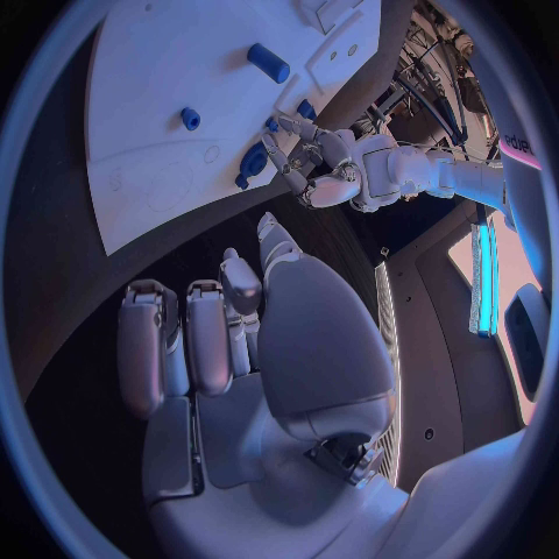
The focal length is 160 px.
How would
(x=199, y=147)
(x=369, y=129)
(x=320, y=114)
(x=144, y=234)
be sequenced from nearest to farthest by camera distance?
(x=199, y=147), (x=144, y=234), (x=320, y=114), (x=369, y=129)

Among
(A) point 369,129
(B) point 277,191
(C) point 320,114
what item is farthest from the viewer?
(A) point 369,129

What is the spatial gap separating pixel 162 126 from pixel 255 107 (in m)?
0.123

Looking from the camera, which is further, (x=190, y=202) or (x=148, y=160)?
(x=190, y=202)

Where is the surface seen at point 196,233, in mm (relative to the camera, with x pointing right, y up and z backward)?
(-169, 78, -306)

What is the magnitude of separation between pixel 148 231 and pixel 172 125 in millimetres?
127

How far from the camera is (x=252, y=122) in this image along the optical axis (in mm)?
173

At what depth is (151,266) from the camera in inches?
9.48

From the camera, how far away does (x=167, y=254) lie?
0.262m

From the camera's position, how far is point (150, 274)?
245mm

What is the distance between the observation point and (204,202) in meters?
0.238

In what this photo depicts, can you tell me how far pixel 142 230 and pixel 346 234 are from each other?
7.524 ft

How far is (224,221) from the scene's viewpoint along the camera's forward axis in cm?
37.6

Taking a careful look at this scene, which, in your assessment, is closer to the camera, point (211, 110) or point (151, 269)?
point (211, 110)

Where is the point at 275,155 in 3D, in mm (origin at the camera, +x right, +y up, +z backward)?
(1, 149, -209)

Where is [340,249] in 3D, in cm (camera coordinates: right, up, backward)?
(78.4, 27.6, -176.7)

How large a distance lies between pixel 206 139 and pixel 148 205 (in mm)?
91

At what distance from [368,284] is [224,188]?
2.391m

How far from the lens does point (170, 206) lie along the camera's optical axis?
17.7cm

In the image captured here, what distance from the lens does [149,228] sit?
0.550 ft

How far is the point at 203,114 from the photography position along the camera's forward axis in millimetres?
109

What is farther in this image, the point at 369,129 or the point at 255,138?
the point at 369,129

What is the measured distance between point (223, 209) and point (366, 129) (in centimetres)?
175.0
